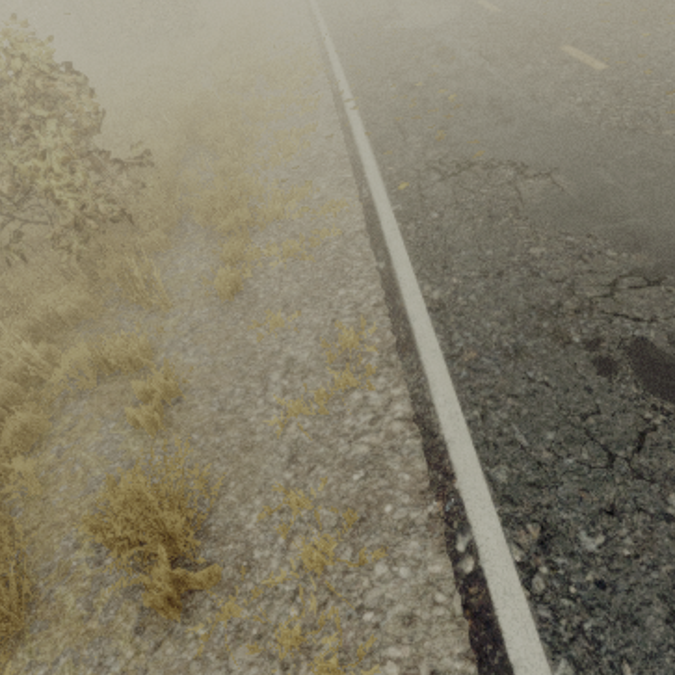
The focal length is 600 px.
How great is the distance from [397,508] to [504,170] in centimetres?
437

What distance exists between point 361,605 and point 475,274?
3010mm

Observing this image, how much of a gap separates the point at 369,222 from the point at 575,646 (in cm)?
488

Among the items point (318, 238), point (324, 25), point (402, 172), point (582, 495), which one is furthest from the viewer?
point (324, 25)

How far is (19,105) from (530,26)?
8812 mm

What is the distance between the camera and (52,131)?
22.3 ft

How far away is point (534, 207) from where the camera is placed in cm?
591

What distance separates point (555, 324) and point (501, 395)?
0.82 meters

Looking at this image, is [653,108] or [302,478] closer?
[302,478]

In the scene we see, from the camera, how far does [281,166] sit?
29.6ft

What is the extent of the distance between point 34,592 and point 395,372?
2.96 m

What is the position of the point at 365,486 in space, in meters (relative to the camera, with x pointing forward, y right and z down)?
(4.14, 0.20, 1.00)

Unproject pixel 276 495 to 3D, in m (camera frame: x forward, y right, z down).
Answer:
(4.29, -0.42, 1.10)

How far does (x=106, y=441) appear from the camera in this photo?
5.18 meters

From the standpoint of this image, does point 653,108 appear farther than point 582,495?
Yes

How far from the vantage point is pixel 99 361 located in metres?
5.84

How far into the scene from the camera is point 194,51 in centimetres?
1684

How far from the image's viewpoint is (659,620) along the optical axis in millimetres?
2895

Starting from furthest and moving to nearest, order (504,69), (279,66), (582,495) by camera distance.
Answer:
1. (279,66)
2. (504,69)
3. (582,495)

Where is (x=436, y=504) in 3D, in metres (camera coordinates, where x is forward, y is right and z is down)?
(3.85, 0.64, 1.05)

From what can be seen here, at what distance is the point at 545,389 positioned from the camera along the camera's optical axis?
13.6ft

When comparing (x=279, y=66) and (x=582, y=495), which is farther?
(x=279, y=66)

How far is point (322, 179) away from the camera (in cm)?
822
